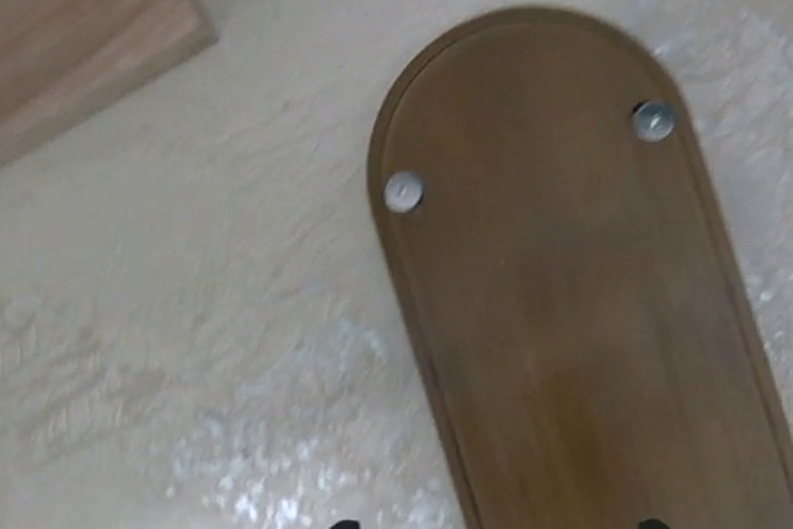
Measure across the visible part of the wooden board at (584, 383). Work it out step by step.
Physical size ~ 9.9 cm
Endpoints: (439, 429), (754, 331)
Size in the image = sqrt((754 - 439)**2 + (429 - 331)**2) = 330 px
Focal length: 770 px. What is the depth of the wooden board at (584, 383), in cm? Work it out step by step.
Distance = focal length * physical size / size in the image = 770 * 9.9 / 330 = 23.1 cm
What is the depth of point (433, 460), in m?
0.26
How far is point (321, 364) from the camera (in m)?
0.27
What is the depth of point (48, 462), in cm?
27.2
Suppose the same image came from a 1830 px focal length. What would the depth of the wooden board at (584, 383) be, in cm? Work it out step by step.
Distance = focal length * physical size / size in the image = 1830 * 9.9 / 330 = 54.9 cm
